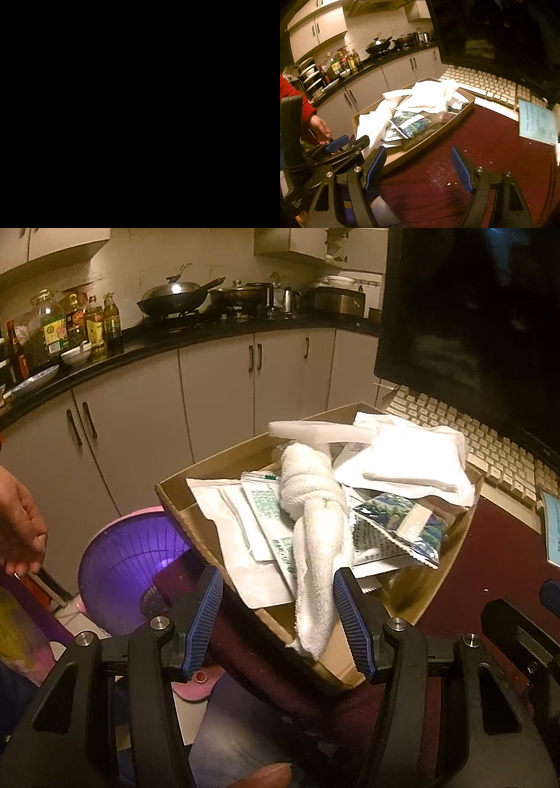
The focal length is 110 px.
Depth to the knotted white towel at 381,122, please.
20.7 cm.

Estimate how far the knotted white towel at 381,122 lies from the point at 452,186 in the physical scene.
17.6 cm.

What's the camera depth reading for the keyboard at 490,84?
27.6 cm.

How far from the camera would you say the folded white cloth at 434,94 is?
21.5 cm.

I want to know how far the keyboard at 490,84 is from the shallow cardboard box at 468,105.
14.6 cm.

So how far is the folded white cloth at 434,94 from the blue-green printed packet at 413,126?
8.0 cm.

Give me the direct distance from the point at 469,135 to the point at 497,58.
27.6 cm.

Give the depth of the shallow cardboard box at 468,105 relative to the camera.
22.7 cm.

